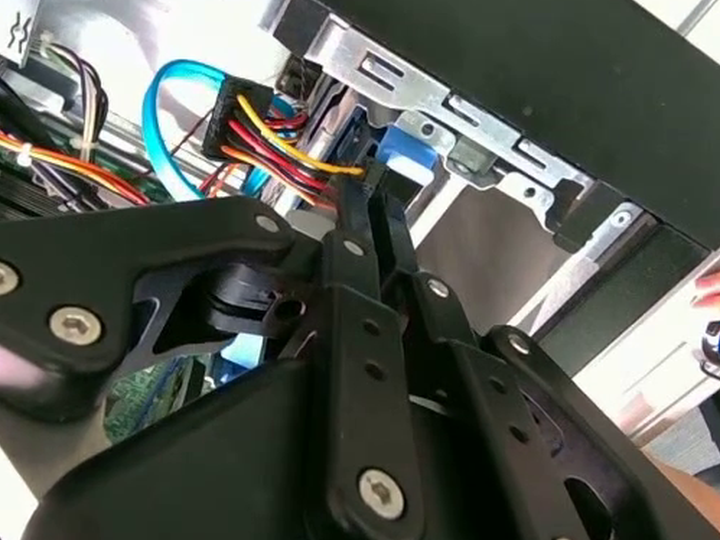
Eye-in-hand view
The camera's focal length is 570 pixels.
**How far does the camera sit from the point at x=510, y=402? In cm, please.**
approximately 9.4 centimeters

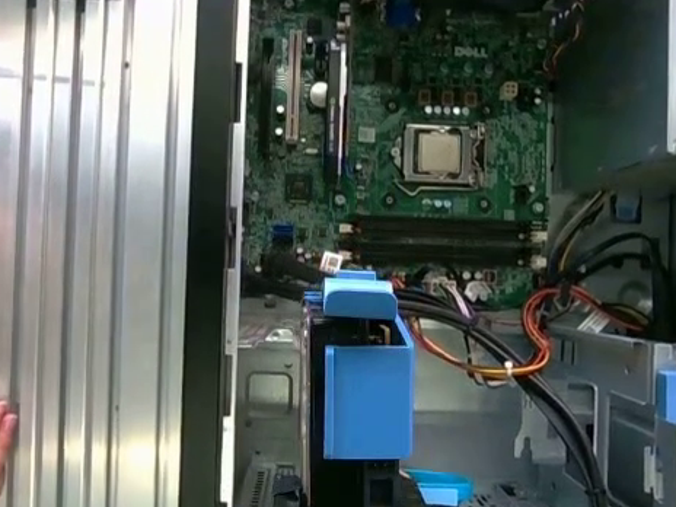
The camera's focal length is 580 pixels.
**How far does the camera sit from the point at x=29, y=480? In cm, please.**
approximately 44.5 centimeters

